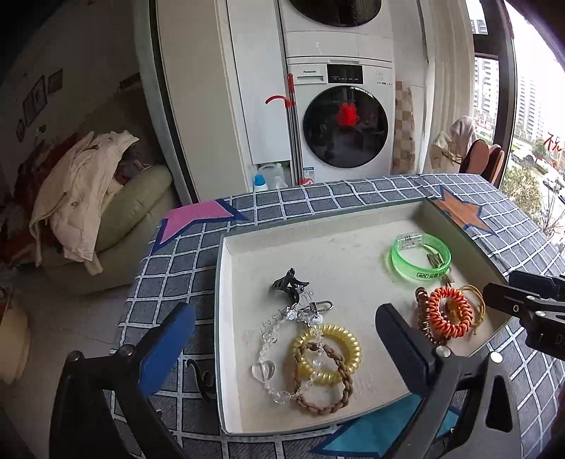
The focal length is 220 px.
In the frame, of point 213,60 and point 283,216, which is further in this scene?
point 213,60

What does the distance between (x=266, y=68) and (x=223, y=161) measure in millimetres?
567

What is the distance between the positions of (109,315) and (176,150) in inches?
35.68

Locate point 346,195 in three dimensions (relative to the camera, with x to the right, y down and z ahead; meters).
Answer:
(0.105, -0.079, 0.356)

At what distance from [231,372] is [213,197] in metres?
0.985

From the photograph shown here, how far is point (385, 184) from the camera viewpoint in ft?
1.203

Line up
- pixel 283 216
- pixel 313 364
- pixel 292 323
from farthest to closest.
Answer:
pixel 283 216, pixel 292 323, pixel 313 364

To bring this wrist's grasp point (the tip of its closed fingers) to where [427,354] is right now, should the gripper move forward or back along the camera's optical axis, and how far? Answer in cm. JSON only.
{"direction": "back", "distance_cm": 7.0}

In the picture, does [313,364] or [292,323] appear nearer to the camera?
[313,364]

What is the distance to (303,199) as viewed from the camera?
35.7 cm

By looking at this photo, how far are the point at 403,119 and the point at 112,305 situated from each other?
2001mm

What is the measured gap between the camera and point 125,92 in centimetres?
86.3

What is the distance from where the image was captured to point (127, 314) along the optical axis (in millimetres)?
211

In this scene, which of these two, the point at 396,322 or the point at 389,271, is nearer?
the point at 396,322

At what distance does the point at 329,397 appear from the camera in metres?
0.135

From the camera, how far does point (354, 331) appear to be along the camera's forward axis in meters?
0.176

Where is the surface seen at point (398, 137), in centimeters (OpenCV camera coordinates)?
(72.2, -65.9, 113.3)

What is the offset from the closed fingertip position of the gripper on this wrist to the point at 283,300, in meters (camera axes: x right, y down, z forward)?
(-0.002, 0.024, 0.081)

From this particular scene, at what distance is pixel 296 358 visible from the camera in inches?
6.04

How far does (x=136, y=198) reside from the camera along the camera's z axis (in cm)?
66.1

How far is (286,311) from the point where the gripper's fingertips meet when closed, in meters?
0.077

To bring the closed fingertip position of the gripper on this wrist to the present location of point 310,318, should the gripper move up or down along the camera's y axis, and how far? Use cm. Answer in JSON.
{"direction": "down", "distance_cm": 3.4}

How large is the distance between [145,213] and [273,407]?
31.21 inches

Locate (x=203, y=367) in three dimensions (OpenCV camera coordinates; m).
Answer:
(-0.074, 0.114, 0.165)

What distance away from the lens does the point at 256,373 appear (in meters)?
0.158

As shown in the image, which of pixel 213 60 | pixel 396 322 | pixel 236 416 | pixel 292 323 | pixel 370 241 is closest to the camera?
pixel 396 322

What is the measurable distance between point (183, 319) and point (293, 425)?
0.386ft
